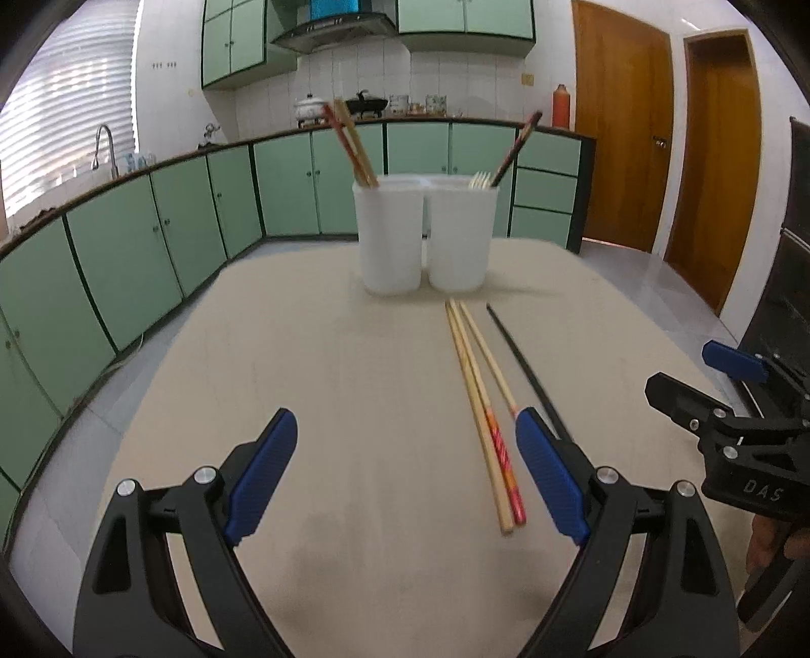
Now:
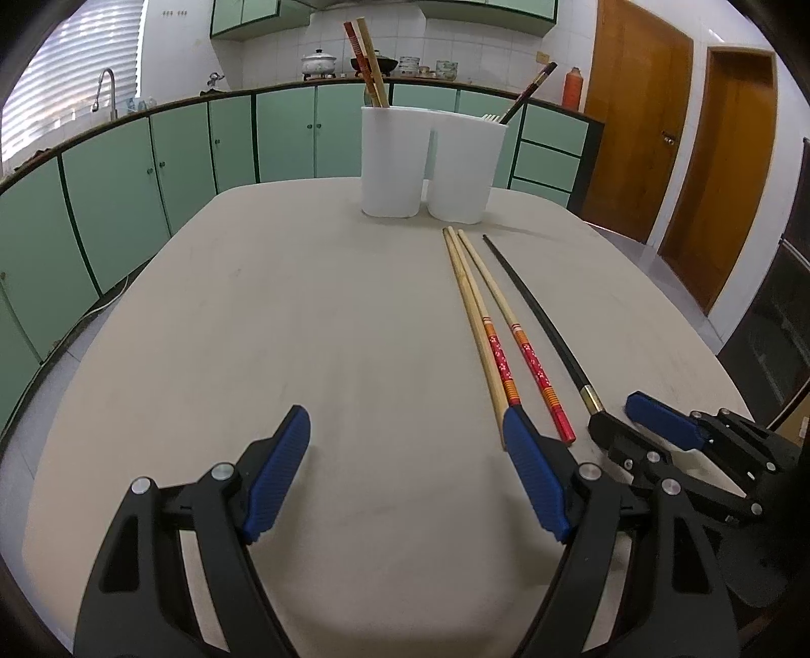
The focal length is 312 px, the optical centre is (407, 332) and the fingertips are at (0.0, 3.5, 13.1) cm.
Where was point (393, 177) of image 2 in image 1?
[390, 253]
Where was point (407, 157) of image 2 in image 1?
[403, 232]
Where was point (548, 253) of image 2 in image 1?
[550, 314]
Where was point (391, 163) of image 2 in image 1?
[389, 241]
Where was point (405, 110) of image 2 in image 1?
[395, 189]
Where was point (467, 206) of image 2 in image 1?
[467, 274]
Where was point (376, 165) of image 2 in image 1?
[373, 243]
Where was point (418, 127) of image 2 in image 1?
[411, 203]
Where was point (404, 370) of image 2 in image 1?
[415, 468]
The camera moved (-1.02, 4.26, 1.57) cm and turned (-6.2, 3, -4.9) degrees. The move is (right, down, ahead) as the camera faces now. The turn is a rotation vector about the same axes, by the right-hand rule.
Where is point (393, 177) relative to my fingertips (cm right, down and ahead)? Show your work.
Same point in image 1: (390, 253)
Lens distortion: too large to triangulate
Estimated depth ≈ 29.0 cm
Right of the camera ≈ -1.5 cm
Down from the camera ≈ -15.8 cm
Offset = (right, down, depth) − fingertips = (-1.5, -15.8, 29.0) − (0.0, 3.5, 13.1) = (-1.5, -19.3, 15.9) cm
Between the fingers? no
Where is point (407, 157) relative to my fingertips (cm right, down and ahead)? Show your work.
Same point in image 1: (403, 232)
Lens distortion: too large to triangulate
Estimated depth ≈ 27.7 cm
Right of the camera ≈ 0.0 cm
Down from the camera ≈ -17.4 cm
Offset = (right, down, depth) − fingertips = (0.0, -17.4, 27.7) − (0.0, 3.5, 13.1) = (0.0, -20.9, 14.6) cm
Between the fingers? no
